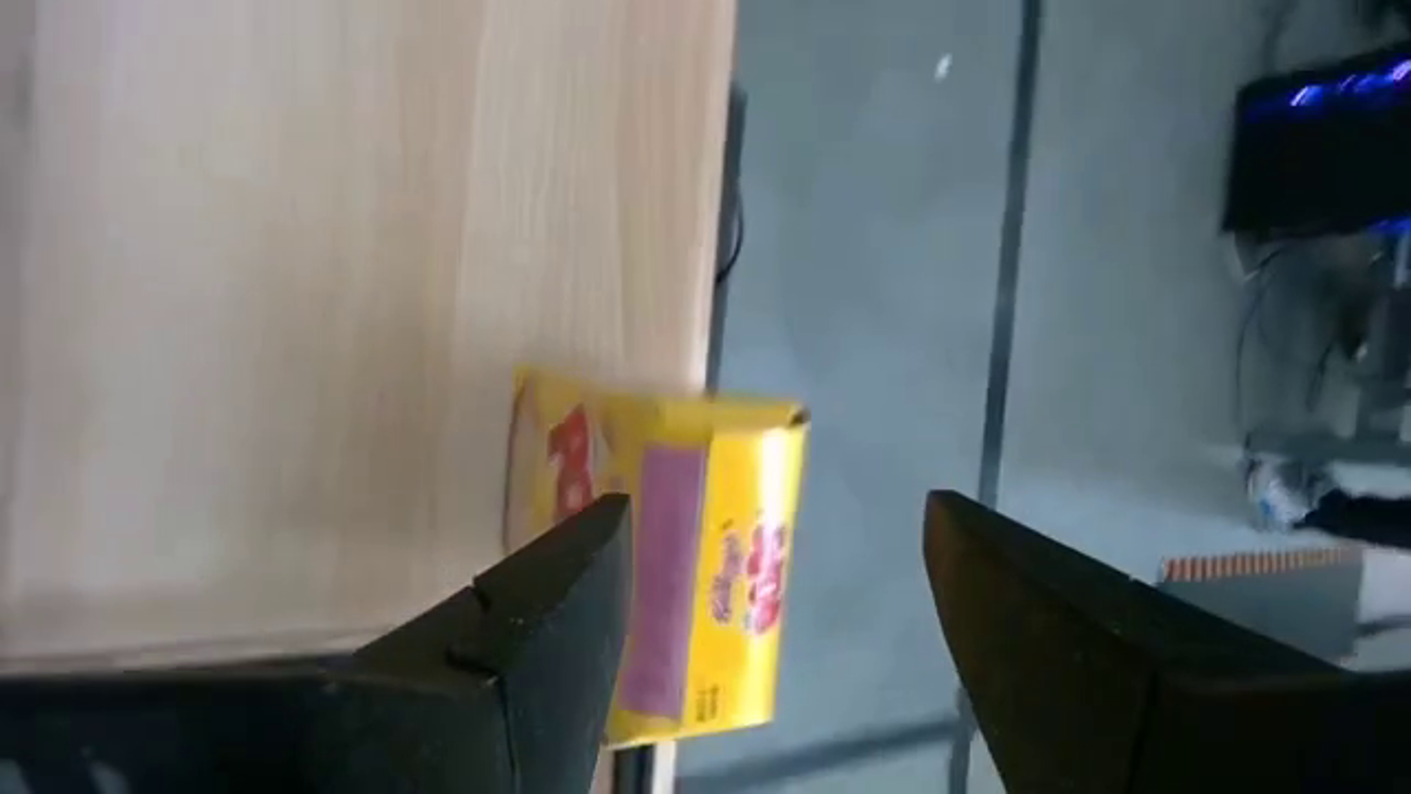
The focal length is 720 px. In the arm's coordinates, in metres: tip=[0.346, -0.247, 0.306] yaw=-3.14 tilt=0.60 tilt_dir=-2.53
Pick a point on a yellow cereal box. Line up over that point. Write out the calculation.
Yellow cereal box: pixel (684, 552)
Where the gripper would land: (678, 485)
Gap right in the picture ≈ 0.001 m
Gap up in the picture ≈ -0.014 m
Picture right, in the arm's axes = (cos(yaw), sin(yaw)) = (cos(-3.14), sin(-3.14)) = (-1.000, -0.002)
Picture up, in the arm's axes = (-sin(yaw), cos(yaw)) = (0.002, -1.000)
Move = gap right × picture right + gap up × picture up = 0.001 × (-1.000, -0.002) + (-0.014) × (0.002, -1.000) = (-0.001, 0.014) m
Target = tip + move = (0.346, -0.247) + (-0.001, 0.014) = (0.345, -0.233) m
Distance to move = √((-0.001)² + 0.014²) = 0.014 m
Already lined up (within 0.02 m)? 0.014 < 0.02, so yes
